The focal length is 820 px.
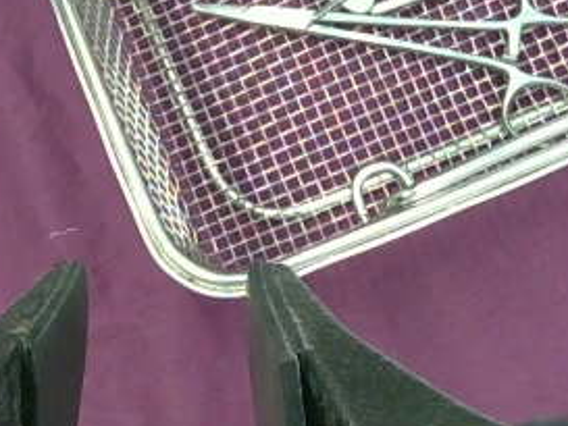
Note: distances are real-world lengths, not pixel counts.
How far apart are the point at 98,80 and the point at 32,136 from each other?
0.08 meters

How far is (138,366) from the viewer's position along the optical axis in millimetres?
288

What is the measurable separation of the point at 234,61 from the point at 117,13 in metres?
0.05

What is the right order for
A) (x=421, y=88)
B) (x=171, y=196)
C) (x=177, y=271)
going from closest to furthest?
(x=177, y=271) < (x=171, y=196) < (x=421, y=88)

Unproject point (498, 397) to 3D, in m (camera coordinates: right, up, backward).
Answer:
(0.070, -0.061, -0.280)

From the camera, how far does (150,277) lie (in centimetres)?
29.1

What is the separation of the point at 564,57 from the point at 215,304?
0.15 metres

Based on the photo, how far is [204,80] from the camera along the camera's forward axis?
11.64 inches

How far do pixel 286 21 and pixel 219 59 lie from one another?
0.03m

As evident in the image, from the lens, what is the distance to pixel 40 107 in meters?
0.30

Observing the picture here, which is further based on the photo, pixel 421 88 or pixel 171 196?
pixel 421 88

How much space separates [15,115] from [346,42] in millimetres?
126

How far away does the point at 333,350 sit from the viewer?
102mm

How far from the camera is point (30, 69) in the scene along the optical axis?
302 mm

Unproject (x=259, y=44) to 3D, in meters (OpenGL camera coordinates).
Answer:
(-0.009, 0.061, -0.296)

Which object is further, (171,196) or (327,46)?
(327,46)

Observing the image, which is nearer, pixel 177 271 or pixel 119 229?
pixel 177 271

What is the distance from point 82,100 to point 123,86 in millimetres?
36

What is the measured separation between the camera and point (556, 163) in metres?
0.22

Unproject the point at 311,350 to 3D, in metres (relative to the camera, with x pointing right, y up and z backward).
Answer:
(0.003, -0.017, -0.101)

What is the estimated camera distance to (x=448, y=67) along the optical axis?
291 mm

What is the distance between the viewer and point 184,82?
30.0cm

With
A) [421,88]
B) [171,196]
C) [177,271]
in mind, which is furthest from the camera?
[421,88]
